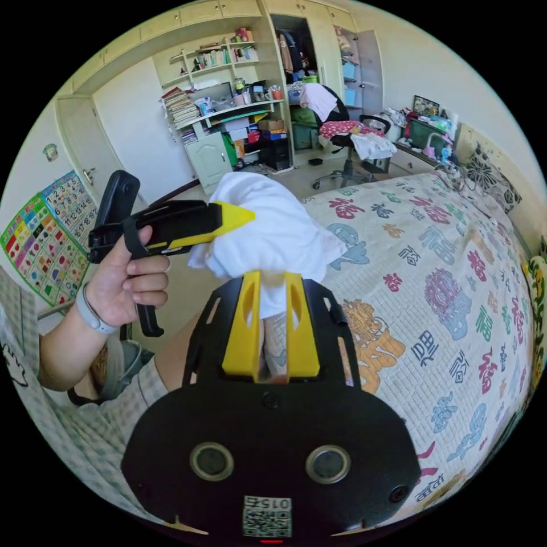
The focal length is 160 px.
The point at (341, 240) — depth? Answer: The point at (341, 240) is at a depth of 379 mm.
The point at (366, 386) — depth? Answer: The point at (366, 386) is at a depth of 203 mm.
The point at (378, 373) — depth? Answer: The point at (378, 373) is at a depth of 209 mm.
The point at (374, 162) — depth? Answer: The point at (374, 162) is at a depth of 1397 mm.
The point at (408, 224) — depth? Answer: The point at (408, 224) is at a depth of 389 mm.
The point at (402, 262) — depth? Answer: The point at (402, 262) is at a depth of 320 mm.
